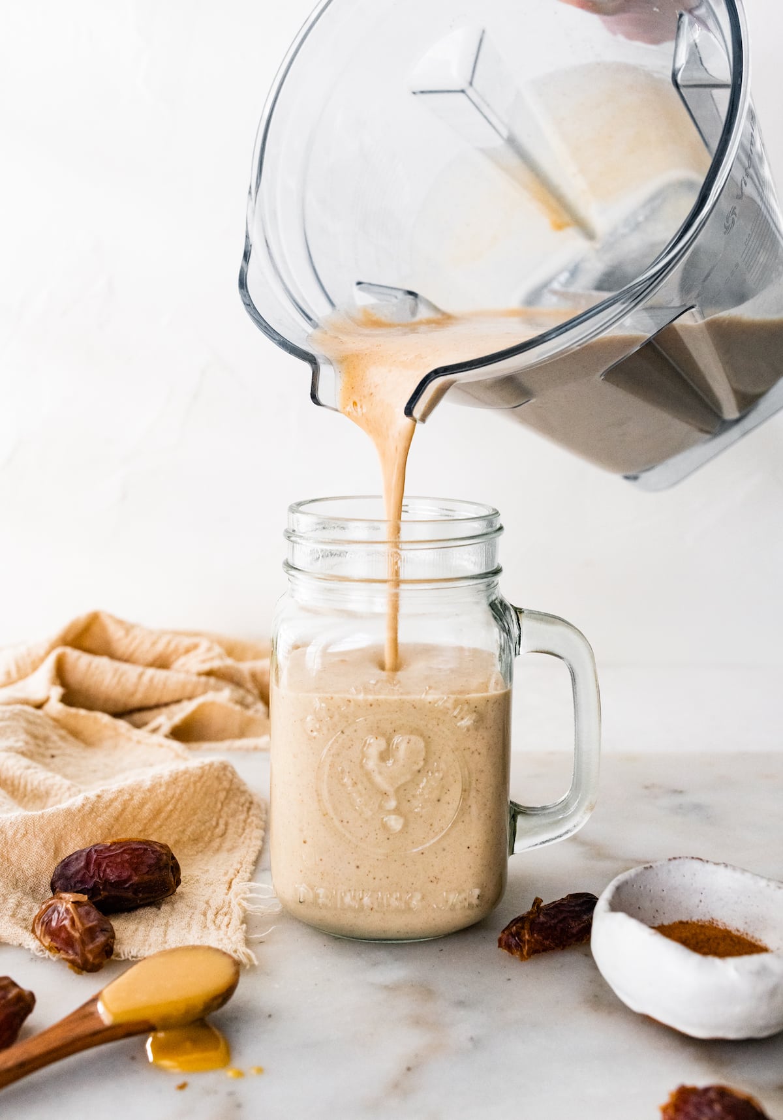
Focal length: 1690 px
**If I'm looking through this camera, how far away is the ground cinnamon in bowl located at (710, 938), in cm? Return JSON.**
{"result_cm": 46.6}

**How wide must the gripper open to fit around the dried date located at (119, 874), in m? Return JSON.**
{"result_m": 0.022}

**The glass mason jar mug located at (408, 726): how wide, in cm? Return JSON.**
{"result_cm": 9.7}

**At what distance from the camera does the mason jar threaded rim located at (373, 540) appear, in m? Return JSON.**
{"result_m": 0.501}

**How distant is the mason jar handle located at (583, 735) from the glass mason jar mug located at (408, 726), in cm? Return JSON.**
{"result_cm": 6.8}

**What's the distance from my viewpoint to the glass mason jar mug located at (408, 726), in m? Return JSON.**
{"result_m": 0.493}

